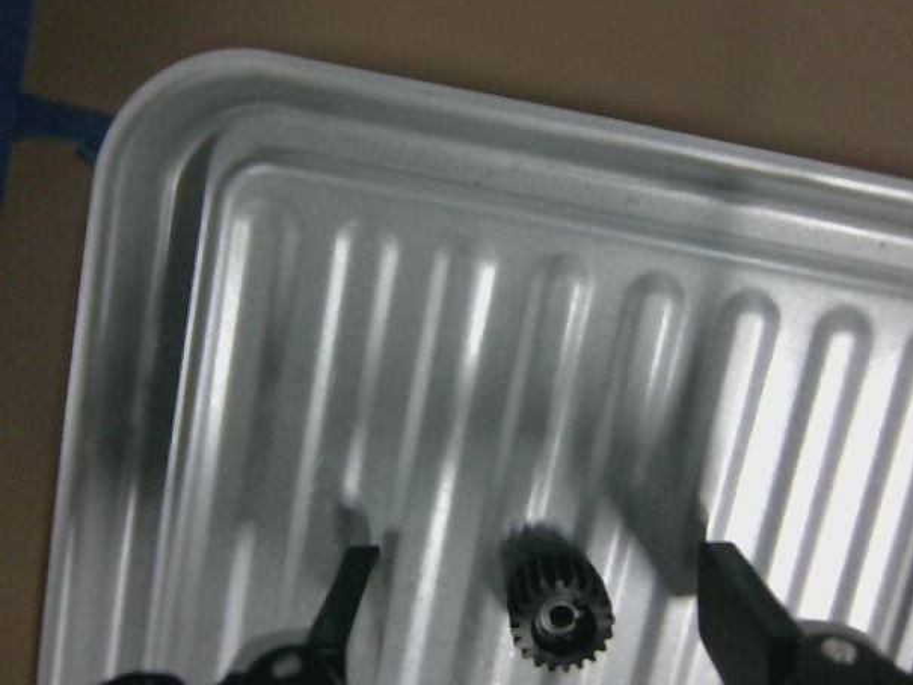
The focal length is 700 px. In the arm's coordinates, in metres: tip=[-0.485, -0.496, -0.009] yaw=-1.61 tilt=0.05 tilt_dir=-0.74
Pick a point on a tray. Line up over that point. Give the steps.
Tray: at (845, 414)
Going straight down, the gripper lands at: (537, 575)
Error right in the image ~ 0.067 m
Error up in the image ~ 0.036 m
Image right, in the arm's axes = (cos(yaw), sin(yaw)) = (cos(-1.61), sin(-1.61)) = (-0.039, -0.999)
Image up, in the arm's axes = (-sin(yaw), cos(yaw)) = (0.999, -0.039)
Move = error right * image right + error up * image up = 0.067 * (-0.039, -0.999) + 0.036 * (0.999, -0.039) = (0.033, -0.068) m
Target = tip + move = (-0.485, -0.496) + (0.033, -0.068) = (-0.452, -0.564) m
Length of the move = sqrt(0.033**2 + (-0.068)**2) = 0.076 m
Lined up already (within 0.02 m)? 0.076 >= 0.02, so no
